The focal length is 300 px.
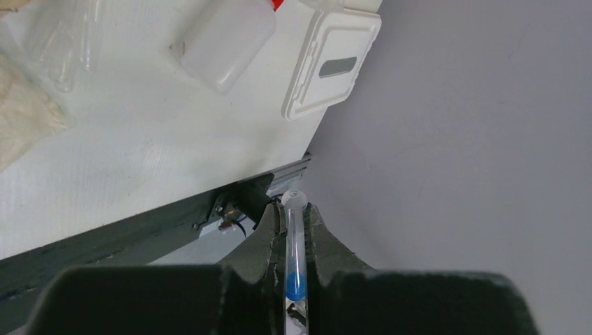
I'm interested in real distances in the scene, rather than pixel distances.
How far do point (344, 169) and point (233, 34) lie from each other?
60.7 centimetres

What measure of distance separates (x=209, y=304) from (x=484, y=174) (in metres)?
0.797

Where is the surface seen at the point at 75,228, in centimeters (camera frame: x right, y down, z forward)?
(-25.7, 6.5, 34.1)

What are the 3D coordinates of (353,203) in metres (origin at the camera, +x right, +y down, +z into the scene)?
(0.154, 0.093, 0.879)

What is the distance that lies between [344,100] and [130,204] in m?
0.601

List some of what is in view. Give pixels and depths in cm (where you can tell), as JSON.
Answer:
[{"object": "small clear blue-capped tube", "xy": [296, 245]}, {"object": "squeeze bottle", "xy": [223, 42], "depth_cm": 31.2}]

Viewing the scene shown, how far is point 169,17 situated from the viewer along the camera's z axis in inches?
11.36

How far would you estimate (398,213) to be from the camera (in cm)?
81.9

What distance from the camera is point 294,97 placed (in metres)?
0.562

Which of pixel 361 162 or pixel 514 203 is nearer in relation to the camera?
pixel 514 203

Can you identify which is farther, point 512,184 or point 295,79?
point 512,184

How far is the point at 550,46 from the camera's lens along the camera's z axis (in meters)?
0.593

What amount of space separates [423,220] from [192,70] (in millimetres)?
686

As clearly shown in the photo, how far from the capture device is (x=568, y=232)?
0.643 metres

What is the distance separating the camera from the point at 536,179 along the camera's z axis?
65.0 cm

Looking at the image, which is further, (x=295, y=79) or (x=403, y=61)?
(x=403, y=61)

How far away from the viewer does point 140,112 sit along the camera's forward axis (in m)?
0.323

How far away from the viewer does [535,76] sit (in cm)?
61.5
